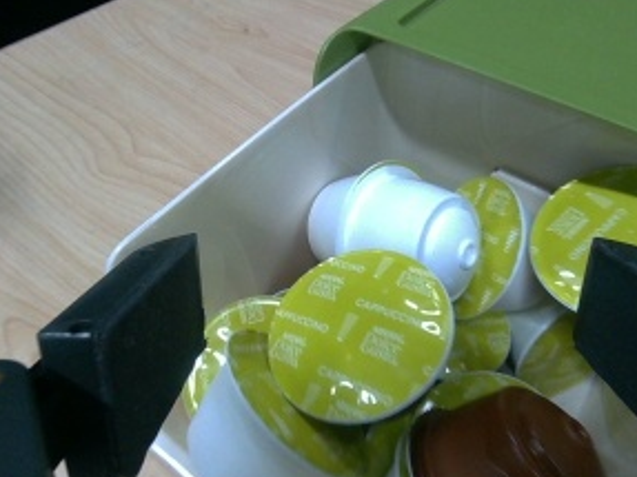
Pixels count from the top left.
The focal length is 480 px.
Estimate the distance that separates the lime-green foil lid at pixel (x=362, y=333) and the box at pixel (x=238, y=198). 5.8 centimetres.
Between the spot at pixel (x=591, y=3) and the brown-lidded capsule at pixel (x=509, y=451), which is nearer the lens? The brown-lidded capsule at pixel (x=509, y=451).
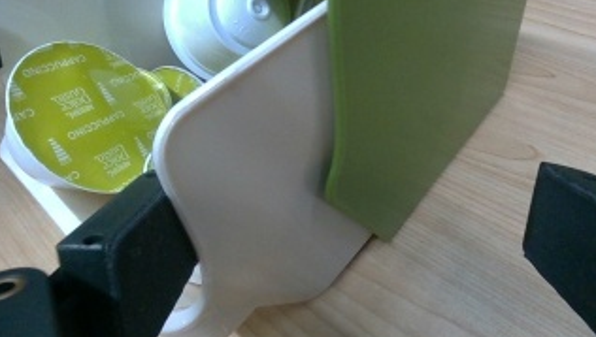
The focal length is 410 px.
Estimate the distance that separates the tray at pixel (x=253, y=194) and the spot at pixel (x=485, y=307). 11.3 centimetres.
Between the tray at pixel (x=253, y=194) and the spot at pixel (x=408, y=236), which is nearer the lens? The tray at pixel (x=253, y=194).
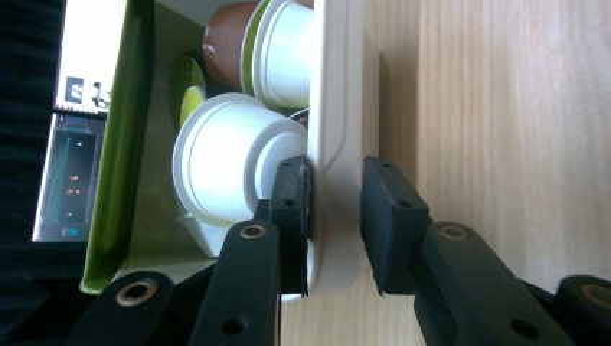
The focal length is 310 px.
Estimate the distance that separates the spot at pixel (x=391, y=144) and the spot at pixel (x=22, y=118). 183.4 centimetres.
Between the spot at pixel (x=22, y=118) and the spot at pixel (x=543, y=22), which is nearer the lens? The spot at pixel (x=543, y=22).
